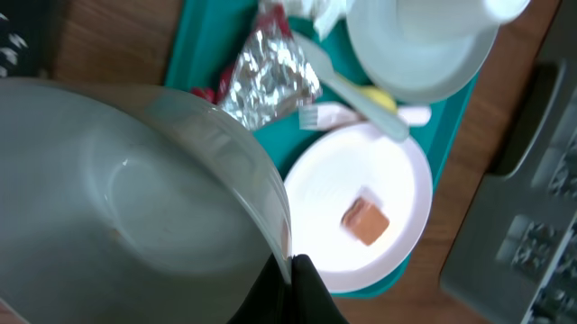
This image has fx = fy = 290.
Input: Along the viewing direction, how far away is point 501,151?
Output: Close to 38.6 centimeters.
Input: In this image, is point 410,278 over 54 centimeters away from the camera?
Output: No.
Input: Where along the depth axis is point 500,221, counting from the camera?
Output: Approximately 35.5 centimeters.
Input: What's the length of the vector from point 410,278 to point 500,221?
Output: About 13.1 centimeters, straight-line.
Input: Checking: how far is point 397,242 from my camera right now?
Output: About 34.7 centimeters.
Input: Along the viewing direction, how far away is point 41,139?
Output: Somewhere near 10.6 centimeters.
